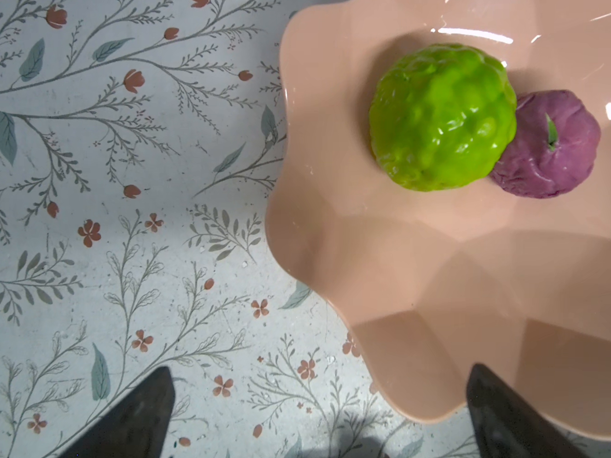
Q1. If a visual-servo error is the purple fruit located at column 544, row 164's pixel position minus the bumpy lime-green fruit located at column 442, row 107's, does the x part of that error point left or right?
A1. Right

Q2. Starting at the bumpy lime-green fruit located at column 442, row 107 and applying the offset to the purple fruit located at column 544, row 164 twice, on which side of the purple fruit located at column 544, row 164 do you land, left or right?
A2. Right

